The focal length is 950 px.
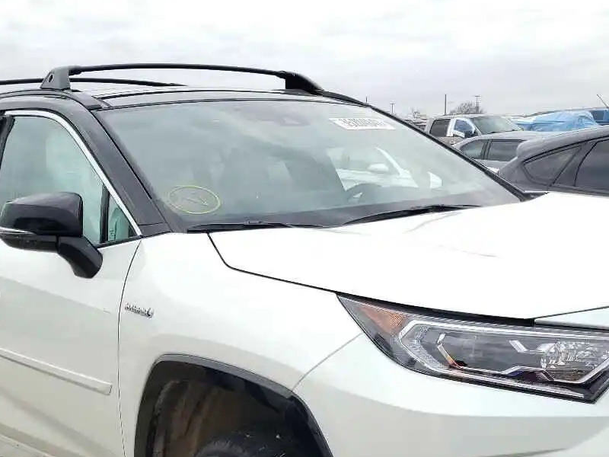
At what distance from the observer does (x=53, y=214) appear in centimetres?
287

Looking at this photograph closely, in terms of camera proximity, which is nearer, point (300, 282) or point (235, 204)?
point (300, 282)

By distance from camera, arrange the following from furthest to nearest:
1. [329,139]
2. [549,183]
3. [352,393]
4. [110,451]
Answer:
[549,183], [329,139], [110,451], [352,393]

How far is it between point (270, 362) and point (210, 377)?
0.26 metres

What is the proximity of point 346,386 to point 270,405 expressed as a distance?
0.26 meters

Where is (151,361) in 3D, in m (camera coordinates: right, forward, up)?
(-0.42, 2.65, -0.37)

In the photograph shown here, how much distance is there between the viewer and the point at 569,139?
254 inches

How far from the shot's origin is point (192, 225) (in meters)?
2.80

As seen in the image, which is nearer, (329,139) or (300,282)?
(300,282)

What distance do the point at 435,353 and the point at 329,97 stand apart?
232cm

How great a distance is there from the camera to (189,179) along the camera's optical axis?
10.1ft

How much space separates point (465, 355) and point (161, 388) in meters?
1.00

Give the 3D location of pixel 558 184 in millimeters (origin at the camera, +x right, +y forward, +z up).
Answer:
(1690, 6296, 292)

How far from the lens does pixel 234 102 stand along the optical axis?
3.62 metres

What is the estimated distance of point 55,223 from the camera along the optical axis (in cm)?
288

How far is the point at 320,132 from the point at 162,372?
1.27 meters

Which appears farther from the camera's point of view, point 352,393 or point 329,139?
point 329,139

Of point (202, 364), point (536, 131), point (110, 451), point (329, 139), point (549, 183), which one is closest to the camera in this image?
point (202, 364)

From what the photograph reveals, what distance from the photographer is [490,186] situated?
11.9 feet

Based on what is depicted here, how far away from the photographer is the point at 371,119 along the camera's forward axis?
3.90 metres

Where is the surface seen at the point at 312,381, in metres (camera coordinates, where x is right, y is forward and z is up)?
(0.02, 2.13, -0.34)

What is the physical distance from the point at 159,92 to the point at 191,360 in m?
1.50

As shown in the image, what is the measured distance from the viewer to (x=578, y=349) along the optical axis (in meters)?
1.95
